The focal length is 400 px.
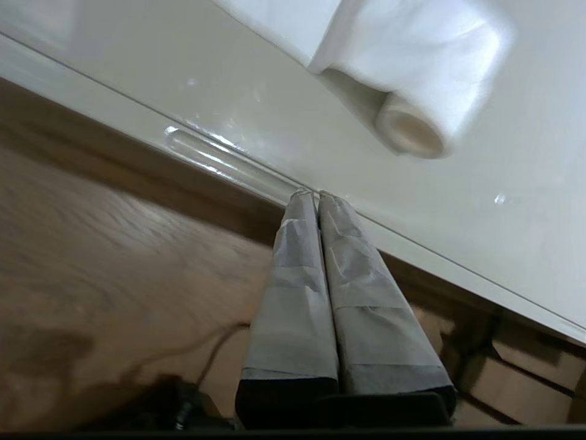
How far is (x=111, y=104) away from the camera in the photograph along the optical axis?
0.699ft

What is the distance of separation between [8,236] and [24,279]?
8.5 cm

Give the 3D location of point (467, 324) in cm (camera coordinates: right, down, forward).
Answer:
(60.8, 36.5, 140.1)

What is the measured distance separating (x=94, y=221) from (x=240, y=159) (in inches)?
24.99

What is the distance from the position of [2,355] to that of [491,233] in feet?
2.773

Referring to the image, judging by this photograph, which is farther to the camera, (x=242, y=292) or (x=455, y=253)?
(x=242, y=292)

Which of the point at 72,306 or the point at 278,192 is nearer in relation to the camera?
the point at 278,192

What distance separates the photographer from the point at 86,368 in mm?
799

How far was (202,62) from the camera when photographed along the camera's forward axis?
235mm

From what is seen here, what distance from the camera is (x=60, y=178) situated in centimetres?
73.9

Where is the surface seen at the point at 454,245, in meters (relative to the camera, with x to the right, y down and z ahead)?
(0.152, 0.024, 0.382)

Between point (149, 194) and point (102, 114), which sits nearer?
point (102, 114)

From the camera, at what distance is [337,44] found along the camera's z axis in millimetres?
265

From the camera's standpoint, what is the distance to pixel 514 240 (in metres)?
0.431

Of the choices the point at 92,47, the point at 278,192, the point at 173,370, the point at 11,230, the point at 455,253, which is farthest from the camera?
the point at 173,370

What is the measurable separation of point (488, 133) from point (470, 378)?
1.330 m

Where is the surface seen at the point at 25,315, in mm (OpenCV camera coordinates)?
(-510, 182, 732)

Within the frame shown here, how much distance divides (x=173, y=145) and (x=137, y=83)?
3.9 centimetres

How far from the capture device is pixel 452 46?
274 millimetres

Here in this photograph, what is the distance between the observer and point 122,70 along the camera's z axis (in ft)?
0.700

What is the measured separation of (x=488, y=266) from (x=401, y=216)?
5.53 inches

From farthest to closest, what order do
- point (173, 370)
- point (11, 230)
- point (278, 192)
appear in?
point (173, 370), point (11, 230), point (278, 192)

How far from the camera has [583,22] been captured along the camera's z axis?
0.433 meters
